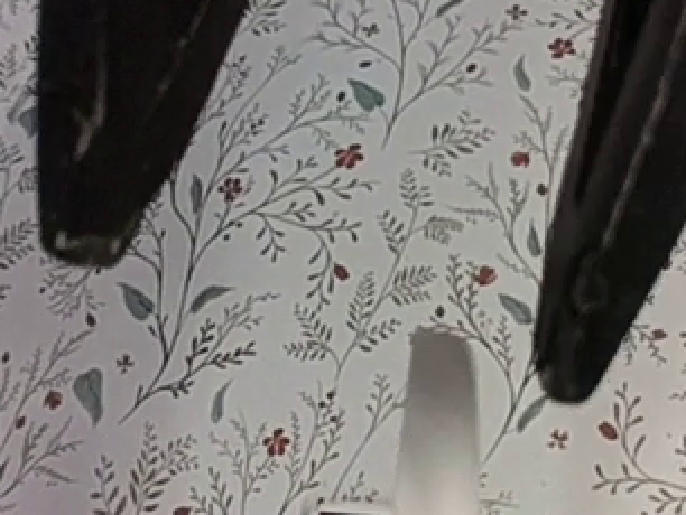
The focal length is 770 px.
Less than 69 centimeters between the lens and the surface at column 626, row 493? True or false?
True
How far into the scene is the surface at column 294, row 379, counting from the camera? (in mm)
403 millimeters
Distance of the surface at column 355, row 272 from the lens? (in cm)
42.9 centimeters
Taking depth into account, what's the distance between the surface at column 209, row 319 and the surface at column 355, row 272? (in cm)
8.7 centimeters
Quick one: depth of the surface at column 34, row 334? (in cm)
44.3 centimeters
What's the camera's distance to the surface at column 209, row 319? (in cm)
42.9 centimeters
